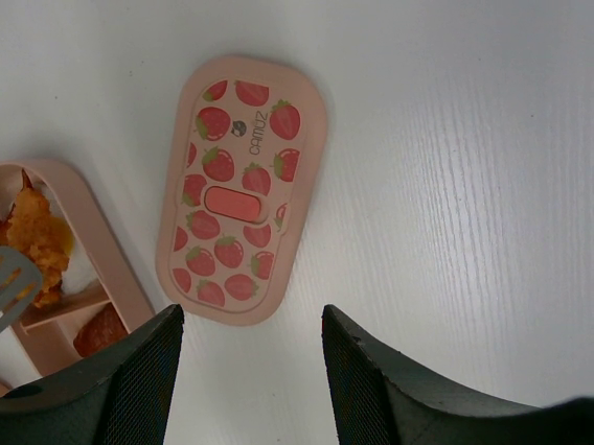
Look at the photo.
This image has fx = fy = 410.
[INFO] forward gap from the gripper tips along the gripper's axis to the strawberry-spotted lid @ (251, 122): 6.3 in
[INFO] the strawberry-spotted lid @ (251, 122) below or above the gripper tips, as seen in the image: above
